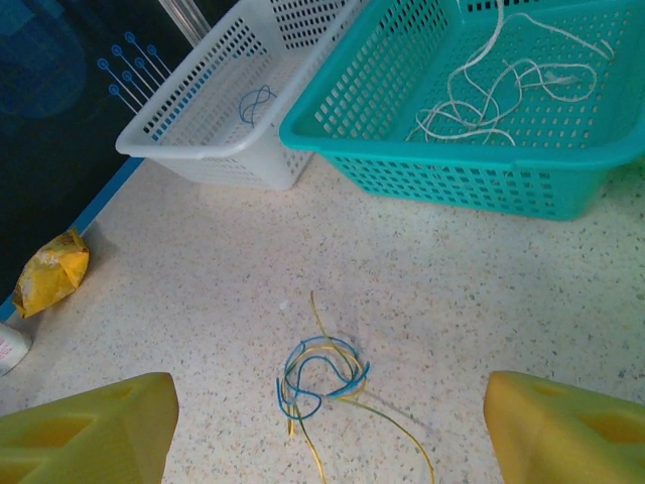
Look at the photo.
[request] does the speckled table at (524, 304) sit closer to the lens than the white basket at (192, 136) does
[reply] yes
